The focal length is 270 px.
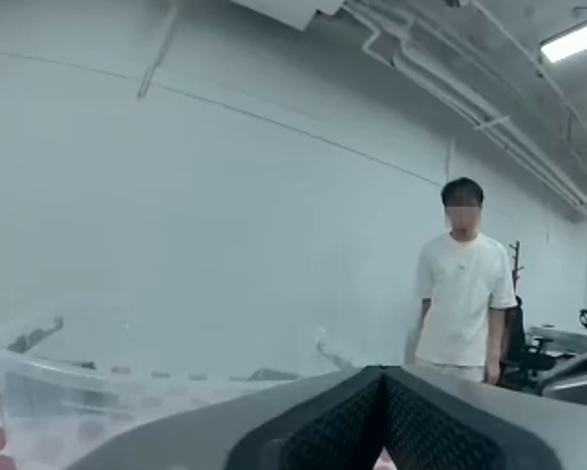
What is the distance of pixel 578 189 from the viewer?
2.483 metres

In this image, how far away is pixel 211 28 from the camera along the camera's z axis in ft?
5.823

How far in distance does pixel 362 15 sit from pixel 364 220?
1.476 metres

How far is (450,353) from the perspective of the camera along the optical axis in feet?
4.035

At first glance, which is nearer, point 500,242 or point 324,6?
point 324,6

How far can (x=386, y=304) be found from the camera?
2123 mm

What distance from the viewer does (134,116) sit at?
163.1cm

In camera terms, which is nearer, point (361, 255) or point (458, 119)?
point (361, 255)

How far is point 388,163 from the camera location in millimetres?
2178

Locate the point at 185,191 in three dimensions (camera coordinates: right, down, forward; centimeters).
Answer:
(-66.7, -26.4, 172.3)

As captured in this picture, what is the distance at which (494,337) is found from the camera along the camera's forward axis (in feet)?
3.864

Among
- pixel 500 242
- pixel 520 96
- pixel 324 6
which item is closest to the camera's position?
pixel 324 6

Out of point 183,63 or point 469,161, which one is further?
point 469,161

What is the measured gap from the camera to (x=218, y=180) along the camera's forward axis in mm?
1782

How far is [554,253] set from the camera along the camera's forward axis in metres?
3.103

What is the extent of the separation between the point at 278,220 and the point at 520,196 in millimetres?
3211

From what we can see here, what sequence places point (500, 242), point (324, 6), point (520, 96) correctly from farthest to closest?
point (500, 242) > point (520, 96) > point (324, 6)

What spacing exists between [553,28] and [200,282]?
134.98 inches

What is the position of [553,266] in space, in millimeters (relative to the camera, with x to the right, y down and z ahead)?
(4009, 526, 3080)

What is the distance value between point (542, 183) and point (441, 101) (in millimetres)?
2413

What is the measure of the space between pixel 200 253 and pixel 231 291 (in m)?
0.304

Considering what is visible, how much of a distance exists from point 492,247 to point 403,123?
152.0cm

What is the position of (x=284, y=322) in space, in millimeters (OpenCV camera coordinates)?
(-76, 596, 1876)
